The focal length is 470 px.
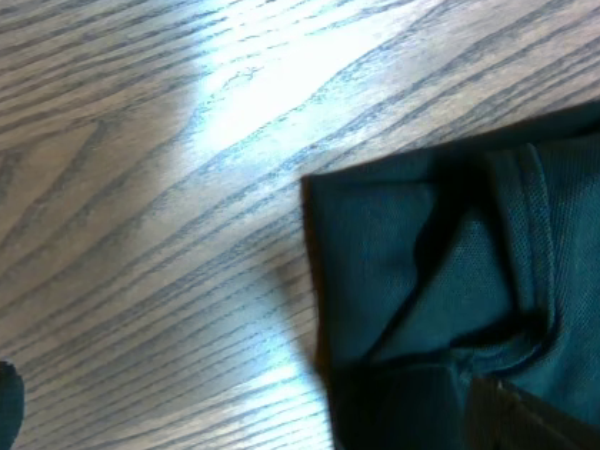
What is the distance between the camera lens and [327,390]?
0.679 ft

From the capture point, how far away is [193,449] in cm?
19.8

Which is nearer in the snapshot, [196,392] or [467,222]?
[467,222]

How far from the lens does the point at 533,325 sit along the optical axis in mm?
153

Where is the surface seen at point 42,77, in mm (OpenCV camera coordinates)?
(-83, -48, 141)

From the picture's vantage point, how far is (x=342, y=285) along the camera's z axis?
0.169 m

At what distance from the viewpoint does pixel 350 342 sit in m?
0.175

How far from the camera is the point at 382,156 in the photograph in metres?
0.180

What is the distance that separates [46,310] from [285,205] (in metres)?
0.098

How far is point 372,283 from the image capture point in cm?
16.6

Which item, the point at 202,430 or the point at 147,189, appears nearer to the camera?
the point at 147,189

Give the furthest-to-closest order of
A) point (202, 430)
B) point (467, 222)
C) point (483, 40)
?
point (202, 430), point (483, 40), point (467, 222)

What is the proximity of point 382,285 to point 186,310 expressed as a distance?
75 mm

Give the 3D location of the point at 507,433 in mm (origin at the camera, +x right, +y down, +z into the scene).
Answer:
(36, 36, 85)

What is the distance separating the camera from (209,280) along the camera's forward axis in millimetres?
177

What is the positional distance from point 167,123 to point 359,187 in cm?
7.1

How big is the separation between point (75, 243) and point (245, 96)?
0.080 meters

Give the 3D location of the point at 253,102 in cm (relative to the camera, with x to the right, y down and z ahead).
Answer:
(-1.6, -4.3, 16.1)

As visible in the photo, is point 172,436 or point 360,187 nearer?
point 360,187

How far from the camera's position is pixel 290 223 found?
178 mm

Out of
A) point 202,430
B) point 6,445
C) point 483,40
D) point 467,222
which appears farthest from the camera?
point 202,430

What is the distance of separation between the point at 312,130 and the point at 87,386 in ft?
0.436
